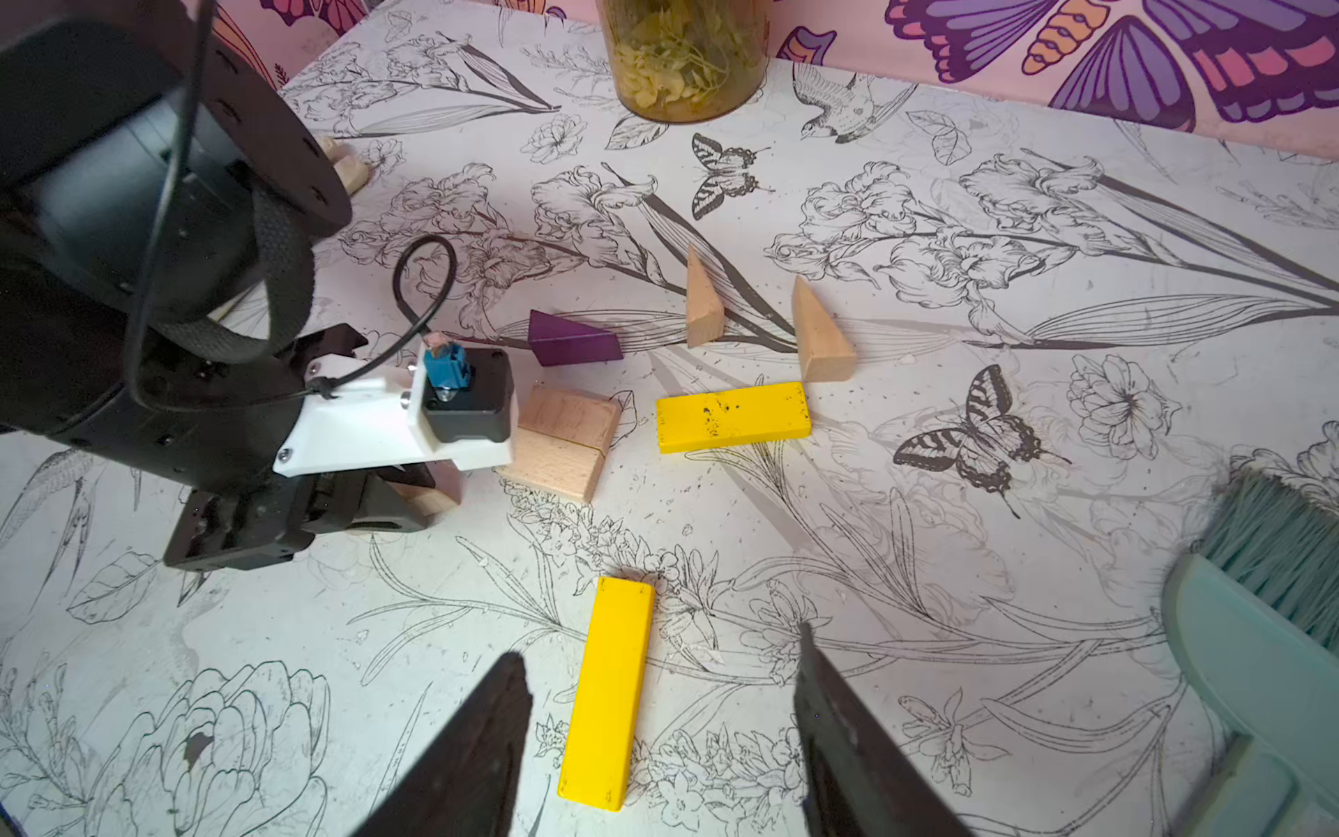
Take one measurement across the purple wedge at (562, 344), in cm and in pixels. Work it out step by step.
Actual span ≈ 6.2 cm
Edges: (528, 335), (620, 359)
Span in the image = √((620 − 528)² + (359 − 335)²) = 95 px
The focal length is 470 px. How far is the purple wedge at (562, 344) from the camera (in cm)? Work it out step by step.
Depth = focal length × actual span / span in the image = 470 × 6.2 / 95 = 30.7 cm
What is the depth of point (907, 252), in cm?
33.7
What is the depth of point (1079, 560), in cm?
24.3
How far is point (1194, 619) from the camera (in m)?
0.22
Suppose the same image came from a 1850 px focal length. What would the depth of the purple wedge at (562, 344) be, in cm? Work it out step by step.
Depth = focal length × actual span / span in the image = 1850 × 6.2 / 95 = 120.7 cm
